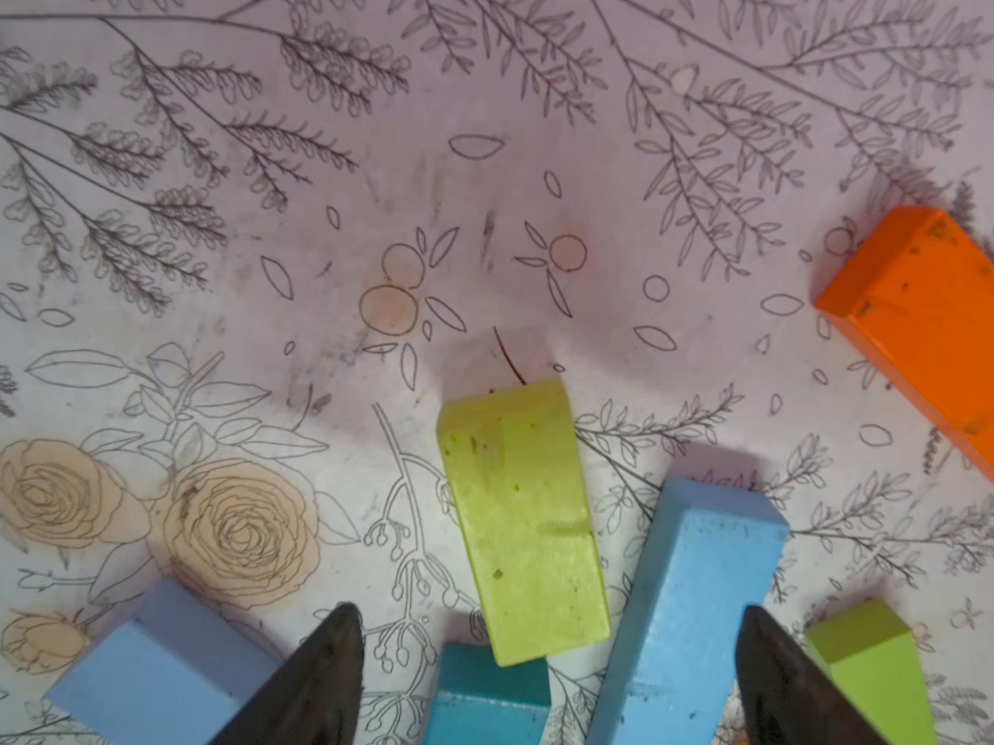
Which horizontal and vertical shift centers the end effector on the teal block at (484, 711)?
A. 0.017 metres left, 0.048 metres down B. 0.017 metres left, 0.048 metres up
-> A.
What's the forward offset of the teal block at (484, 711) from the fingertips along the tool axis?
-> 0.013 metres
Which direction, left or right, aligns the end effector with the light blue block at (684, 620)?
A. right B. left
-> A.
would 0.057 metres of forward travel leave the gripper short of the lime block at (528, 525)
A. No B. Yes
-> A.
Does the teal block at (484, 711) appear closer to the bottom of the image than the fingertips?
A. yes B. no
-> A.
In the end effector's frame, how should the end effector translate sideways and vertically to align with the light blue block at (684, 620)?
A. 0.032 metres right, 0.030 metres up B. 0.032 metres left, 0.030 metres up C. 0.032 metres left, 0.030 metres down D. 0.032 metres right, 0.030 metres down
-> D.
